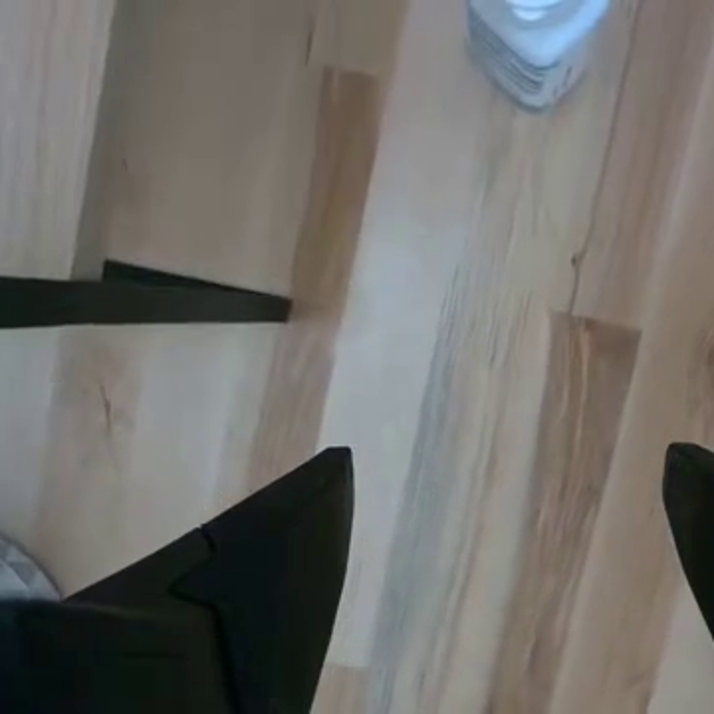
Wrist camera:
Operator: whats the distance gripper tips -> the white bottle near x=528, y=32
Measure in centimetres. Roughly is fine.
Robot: approx 16 cm
